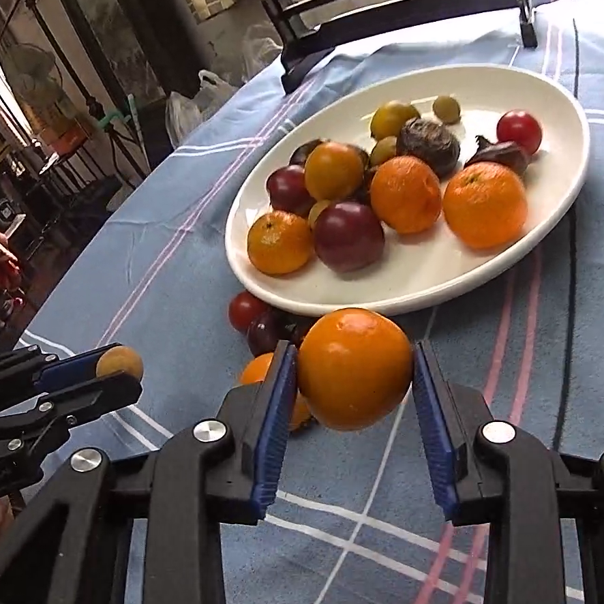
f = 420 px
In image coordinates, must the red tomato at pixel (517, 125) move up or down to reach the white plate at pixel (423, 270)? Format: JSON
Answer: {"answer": "down"}
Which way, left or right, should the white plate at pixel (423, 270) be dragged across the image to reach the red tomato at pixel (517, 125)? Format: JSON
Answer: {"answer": "right"}
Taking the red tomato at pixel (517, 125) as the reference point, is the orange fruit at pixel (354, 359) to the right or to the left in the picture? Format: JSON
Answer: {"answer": "left"}
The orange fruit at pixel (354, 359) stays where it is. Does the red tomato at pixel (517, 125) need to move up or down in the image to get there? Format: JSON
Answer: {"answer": "down"}
